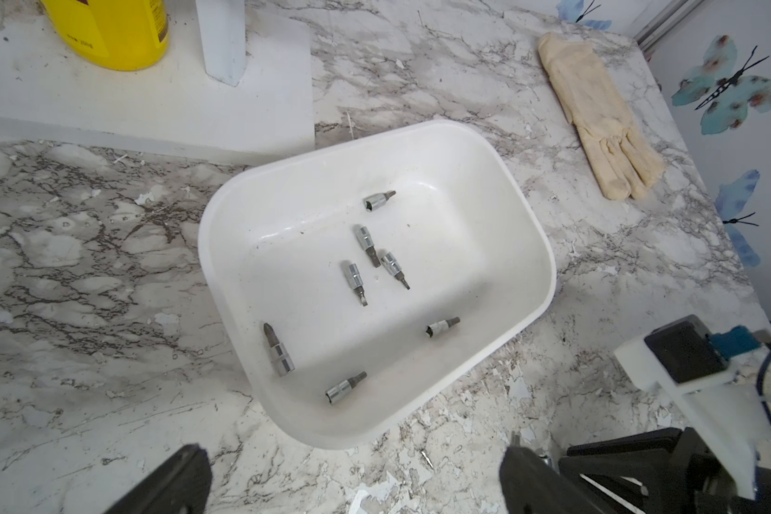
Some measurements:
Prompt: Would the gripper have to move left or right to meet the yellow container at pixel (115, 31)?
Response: left

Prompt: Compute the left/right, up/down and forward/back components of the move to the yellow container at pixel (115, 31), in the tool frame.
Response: 15.6 cm left, then 13.4 cm up, then 19.1 cm forward

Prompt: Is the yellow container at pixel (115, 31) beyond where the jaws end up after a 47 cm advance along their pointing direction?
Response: nope

